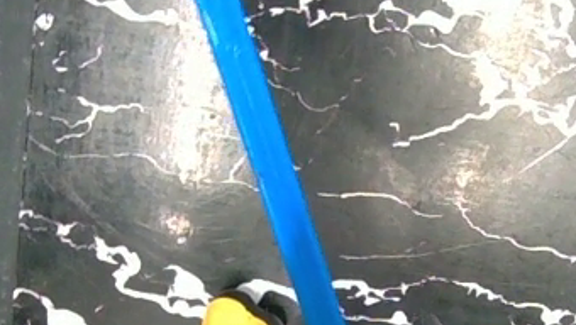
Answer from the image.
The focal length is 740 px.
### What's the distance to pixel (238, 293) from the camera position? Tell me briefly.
The picture puts pixel (238, 293) at a depth of 12.9 inches.

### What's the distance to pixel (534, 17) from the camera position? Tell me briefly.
The picture puts pixel (534, 17) at a depth of 11.6 inches.

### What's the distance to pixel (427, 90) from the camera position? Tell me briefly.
The picture puts pixel (427, 90) at a depth of 12.1 inches.

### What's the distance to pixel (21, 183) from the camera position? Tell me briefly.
The picture puts pixel (21, 183) at a depth of 13.5 inches.

